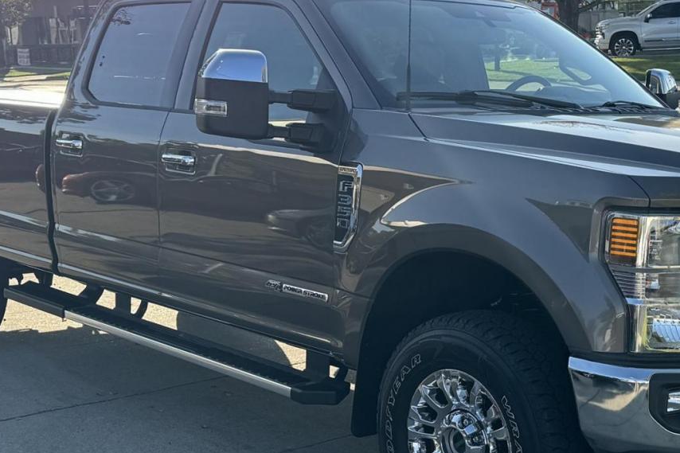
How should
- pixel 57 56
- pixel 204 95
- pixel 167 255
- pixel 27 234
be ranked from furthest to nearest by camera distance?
pixel 57 56 → pixel 27 234 → pixel 167 255 → pixel 204 95

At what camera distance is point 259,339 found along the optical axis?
24.0 feet

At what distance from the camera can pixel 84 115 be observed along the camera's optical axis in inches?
241

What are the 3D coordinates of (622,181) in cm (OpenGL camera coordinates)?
(85, 14, -359)

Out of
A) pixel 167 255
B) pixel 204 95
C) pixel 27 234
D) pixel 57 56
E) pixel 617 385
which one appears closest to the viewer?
pixel 617 385

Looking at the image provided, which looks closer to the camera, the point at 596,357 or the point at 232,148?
the point at 596,357

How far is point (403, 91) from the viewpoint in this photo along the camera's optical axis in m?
4.70

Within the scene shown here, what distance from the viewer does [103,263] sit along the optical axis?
6.03 metres

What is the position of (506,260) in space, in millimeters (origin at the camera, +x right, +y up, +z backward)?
(539, -110, -3868)

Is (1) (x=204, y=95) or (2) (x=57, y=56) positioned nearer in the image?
(1) (x=204, y=95)

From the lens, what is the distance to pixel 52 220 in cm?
639

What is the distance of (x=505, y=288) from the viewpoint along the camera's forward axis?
13.9 feet

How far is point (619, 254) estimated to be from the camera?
3562mm

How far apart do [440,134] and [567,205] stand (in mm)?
743

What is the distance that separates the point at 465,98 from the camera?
481 centimetres

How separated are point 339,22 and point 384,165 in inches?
32.7

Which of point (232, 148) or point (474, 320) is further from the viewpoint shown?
point (232, 148)

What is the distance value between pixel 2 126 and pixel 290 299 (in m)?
2.60

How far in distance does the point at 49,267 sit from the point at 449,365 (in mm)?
3151

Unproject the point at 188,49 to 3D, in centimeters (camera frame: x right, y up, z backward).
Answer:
(-69, 81, -565)

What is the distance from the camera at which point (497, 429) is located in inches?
155

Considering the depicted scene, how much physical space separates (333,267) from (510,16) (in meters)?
1.73

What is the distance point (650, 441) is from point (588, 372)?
0.28 metres
